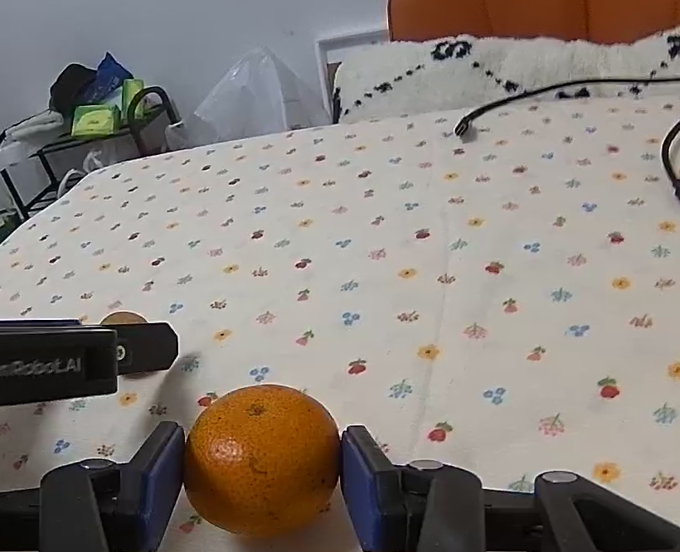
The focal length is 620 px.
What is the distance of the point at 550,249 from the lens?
251 millimetres

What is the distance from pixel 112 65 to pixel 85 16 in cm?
20.6

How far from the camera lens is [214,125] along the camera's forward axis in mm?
1523

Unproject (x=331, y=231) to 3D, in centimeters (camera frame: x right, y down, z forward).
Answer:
(-0.4, -2.2, 30.6)

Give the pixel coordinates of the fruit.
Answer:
[123, 320]

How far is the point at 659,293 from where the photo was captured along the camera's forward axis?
21.1 cm

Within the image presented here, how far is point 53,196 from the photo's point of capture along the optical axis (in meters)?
1.951

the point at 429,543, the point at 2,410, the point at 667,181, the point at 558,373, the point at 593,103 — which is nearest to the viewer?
the point at 429,543

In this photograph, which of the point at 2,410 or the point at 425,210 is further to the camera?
the point at 425,210

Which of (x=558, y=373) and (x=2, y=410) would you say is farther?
(x=2, y=410)

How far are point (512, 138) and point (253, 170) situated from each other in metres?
0.166

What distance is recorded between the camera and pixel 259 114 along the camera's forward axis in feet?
4.910

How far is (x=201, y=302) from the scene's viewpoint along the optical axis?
0.281 meters

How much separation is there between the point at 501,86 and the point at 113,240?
45.9 cm

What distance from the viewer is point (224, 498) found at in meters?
0.119

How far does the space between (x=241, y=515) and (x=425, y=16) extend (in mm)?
716

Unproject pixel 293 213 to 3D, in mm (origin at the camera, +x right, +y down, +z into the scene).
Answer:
(-25, -34, 332)

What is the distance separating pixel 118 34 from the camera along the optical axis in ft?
5.634
